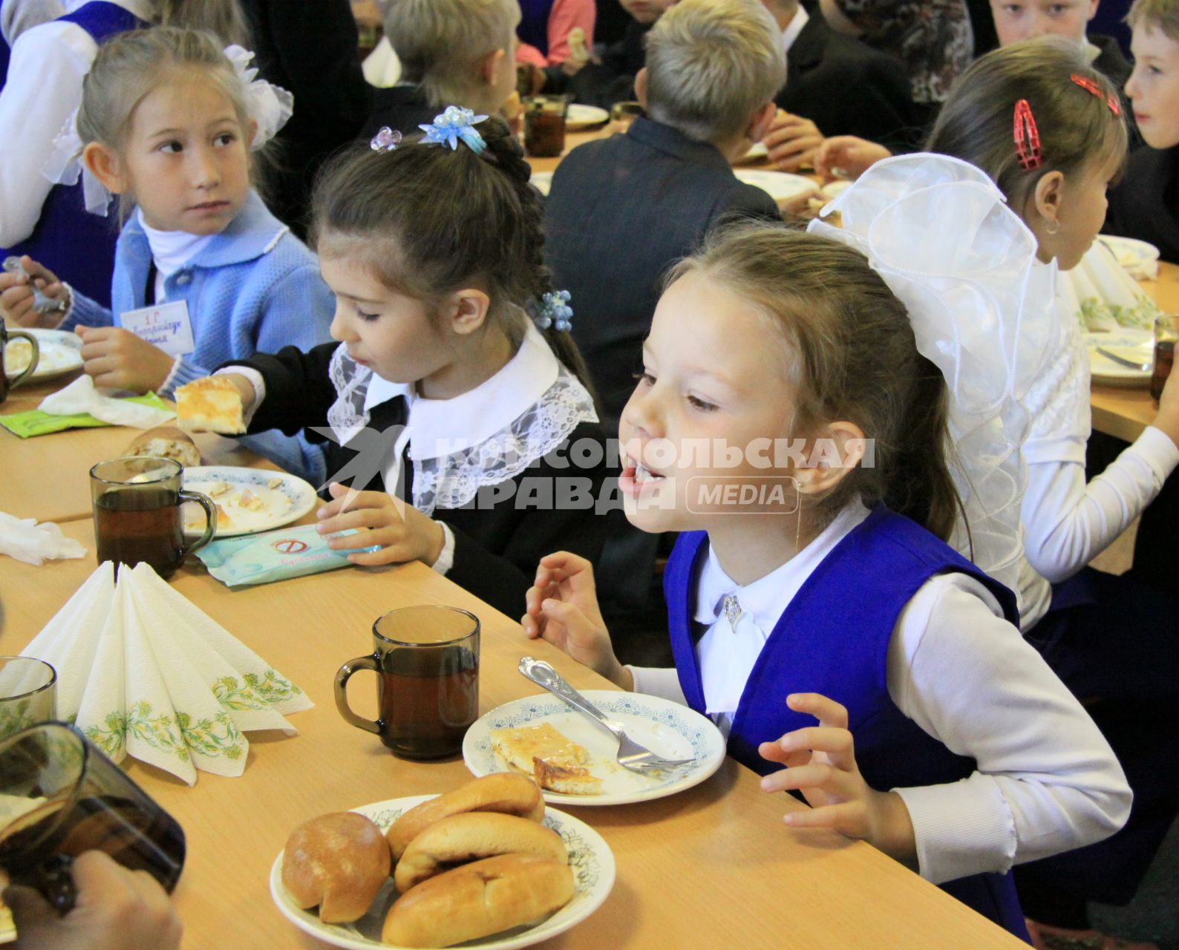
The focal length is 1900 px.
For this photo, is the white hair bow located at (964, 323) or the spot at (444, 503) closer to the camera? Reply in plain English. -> That would be the white hair bow located at (964, 323).
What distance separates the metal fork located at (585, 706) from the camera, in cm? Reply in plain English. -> It's about 136 cm away.
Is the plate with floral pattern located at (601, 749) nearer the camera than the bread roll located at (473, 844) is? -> No.
